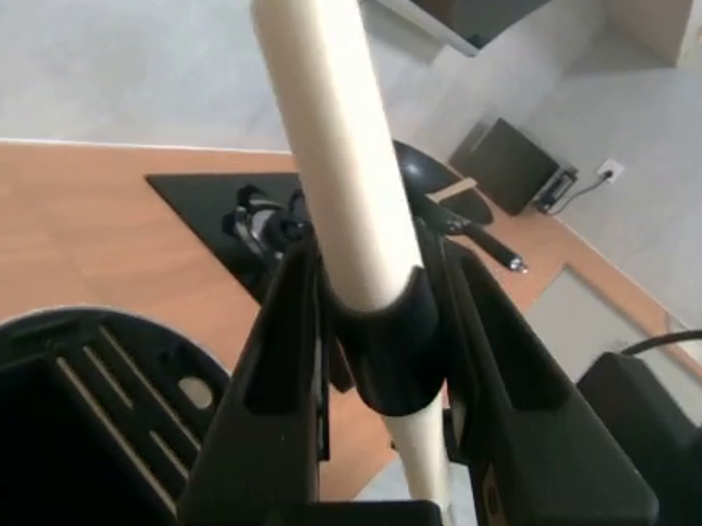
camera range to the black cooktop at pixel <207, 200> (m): 0.751
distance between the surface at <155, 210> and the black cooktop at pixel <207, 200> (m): 0.098
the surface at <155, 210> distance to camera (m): 0.666
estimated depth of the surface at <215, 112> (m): 0.866
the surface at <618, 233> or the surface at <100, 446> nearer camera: surface at <100, 446>
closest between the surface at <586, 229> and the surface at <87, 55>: surface at <87, 55>
